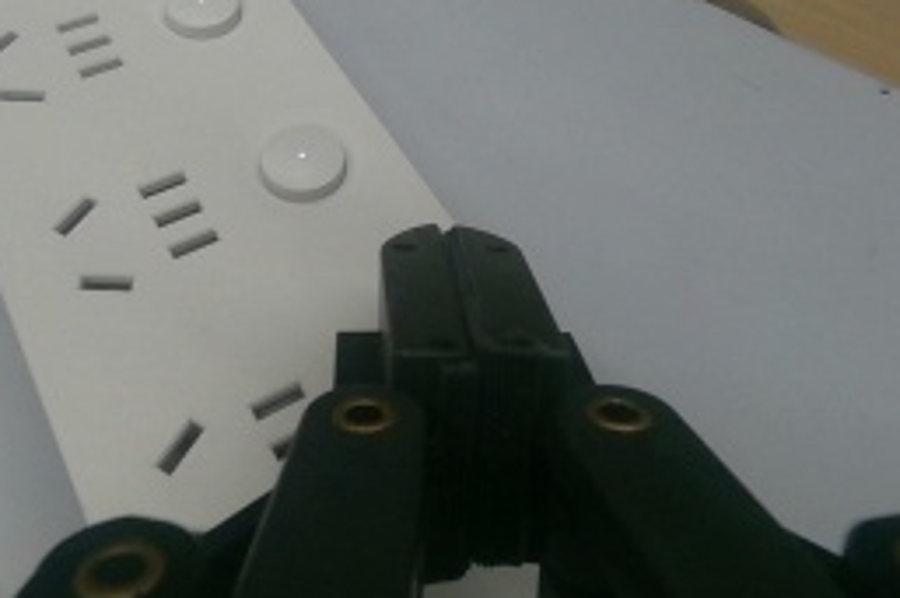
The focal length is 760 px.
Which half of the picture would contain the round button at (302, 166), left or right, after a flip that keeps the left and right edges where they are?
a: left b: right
a
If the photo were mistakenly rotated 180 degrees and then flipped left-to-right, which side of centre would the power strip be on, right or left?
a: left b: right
a
